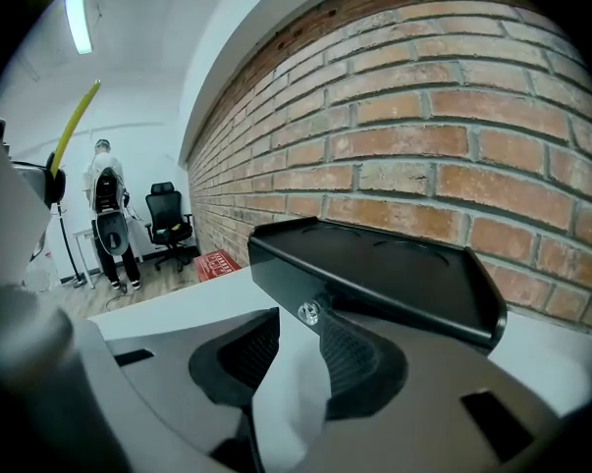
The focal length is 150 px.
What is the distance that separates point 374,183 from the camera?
220 mm

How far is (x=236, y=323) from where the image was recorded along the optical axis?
7.8 cm

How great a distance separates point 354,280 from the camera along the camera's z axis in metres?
0.108

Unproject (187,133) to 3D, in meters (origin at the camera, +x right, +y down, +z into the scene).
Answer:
(-0.926, -0.874, 0.927)

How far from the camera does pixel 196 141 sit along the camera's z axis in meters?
1.141

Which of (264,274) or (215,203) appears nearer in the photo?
(264,274)

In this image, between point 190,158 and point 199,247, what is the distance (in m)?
1.223

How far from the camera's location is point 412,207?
0.608ft

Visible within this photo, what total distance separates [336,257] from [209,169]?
110.9 centimetres

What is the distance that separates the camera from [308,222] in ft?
0.805

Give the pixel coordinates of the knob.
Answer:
[309,313]

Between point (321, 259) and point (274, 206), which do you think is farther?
point (274, 206)

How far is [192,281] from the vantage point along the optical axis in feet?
4.777

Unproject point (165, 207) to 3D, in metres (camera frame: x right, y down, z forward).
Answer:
(-1.896, -0.417, 1.702)

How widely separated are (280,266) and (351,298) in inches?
2.83

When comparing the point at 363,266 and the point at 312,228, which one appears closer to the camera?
the point at 363,266

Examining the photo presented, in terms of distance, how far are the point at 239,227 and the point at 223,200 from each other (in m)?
0.236

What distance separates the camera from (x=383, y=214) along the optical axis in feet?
0.722
